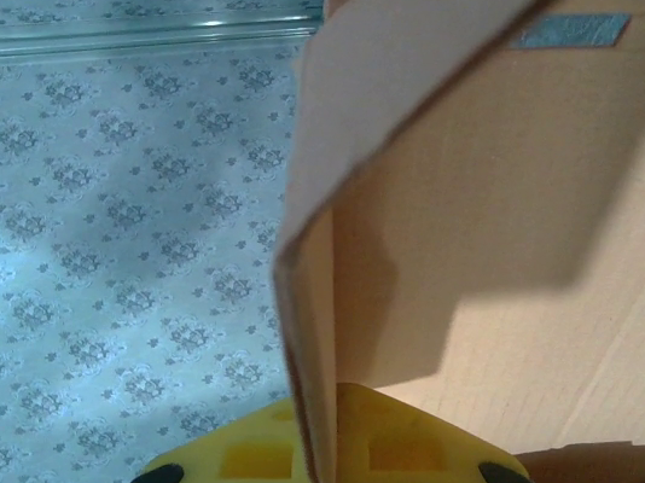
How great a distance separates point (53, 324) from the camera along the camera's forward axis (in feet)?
2.02

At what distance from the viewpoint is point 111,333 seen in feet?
2.04

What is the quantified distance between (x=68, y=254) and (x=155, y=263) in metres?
0.11

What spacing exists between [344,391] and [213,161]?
60.1 cm

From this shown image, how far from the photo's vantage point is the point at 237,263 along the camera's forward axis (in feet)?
2.13

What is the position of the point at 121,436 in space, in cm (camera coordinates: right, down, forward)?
(-26.2, 25.4, 61.6)

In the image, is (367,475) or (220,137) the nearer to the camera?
(367,475)

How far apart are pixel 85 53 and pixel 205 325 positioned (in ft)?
1.33

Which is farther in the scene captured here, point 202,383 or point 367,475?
point 202,383

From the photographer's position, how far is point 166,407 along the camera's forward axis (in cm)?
62.5

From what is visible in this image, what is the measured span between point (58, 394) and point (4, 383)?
68 millimetres

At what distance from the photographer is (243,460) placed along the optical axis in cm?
7.2

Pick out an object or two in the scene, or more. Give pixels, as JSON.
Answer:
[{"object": "box", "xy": [517, 210]}]

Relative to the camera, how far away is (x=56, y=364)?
61.2 centimetres

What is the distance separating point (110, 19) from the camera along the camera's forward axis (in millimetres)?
616

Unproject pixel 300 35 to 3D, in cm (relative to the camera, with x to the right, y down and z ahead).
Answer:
(-3.2, -29.4, 66.7)

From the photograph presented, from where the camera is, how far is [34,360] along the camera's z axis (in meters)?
0.61
